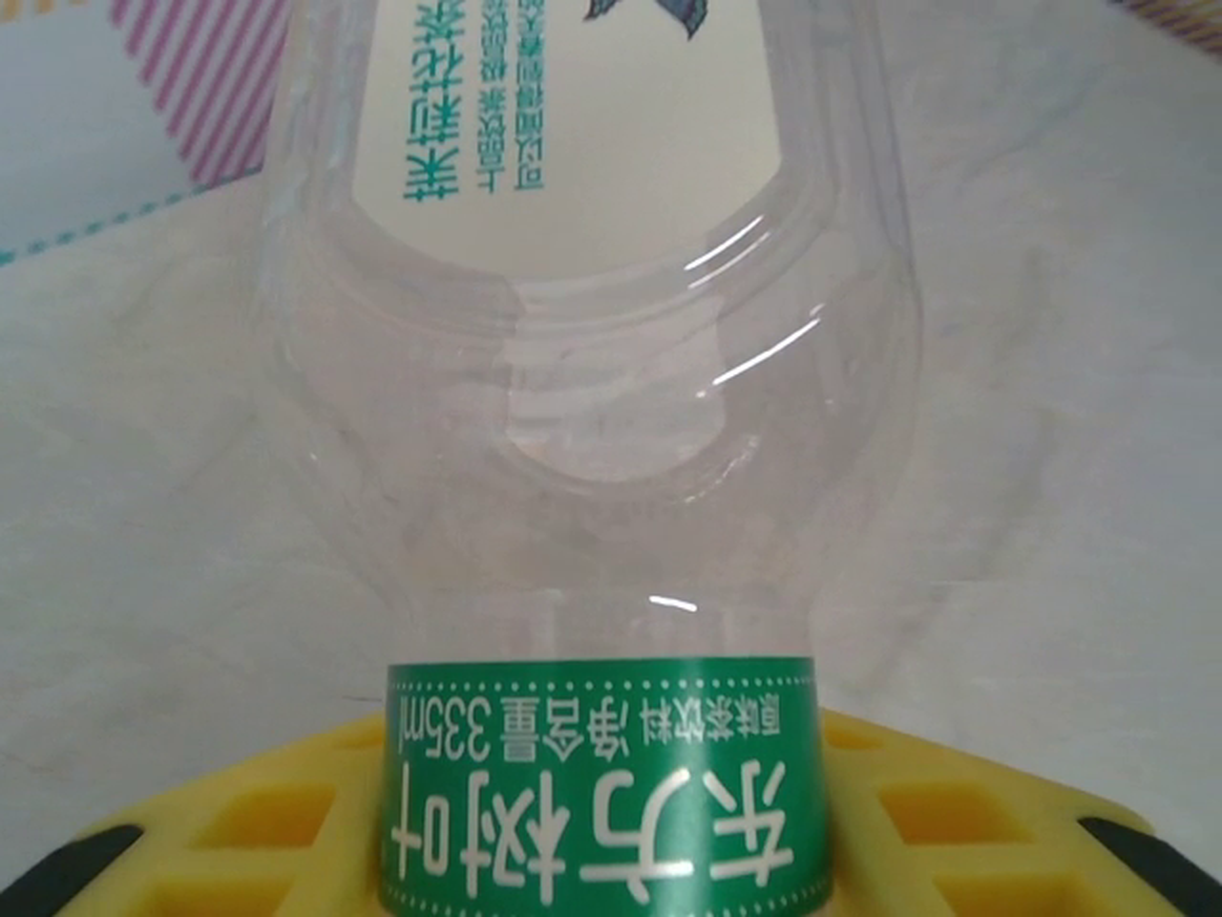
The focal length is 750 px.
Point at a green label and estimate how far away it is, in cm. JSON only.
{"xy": [608, 788], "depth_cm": 5.5}
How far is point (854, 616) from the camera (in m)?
0.252
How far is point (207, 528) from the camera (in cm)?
25.8
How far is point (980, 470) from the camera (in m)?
0.286
